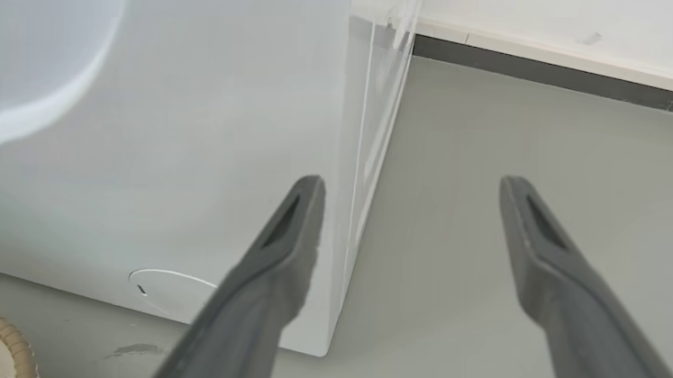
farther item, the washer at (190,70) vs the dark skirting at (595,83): the dark skirting
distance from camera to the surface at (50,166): 0.29 metres
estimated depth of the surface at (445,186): 0.62 metres
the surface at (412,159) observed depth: 0.65 metres
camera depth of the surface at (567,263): 0.08 metres
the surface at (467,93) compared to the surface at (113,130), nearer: the surface at (113,130)
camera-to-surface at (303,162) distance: 0.23 metres
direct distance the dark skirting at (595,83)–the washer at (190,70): 0.78 metres
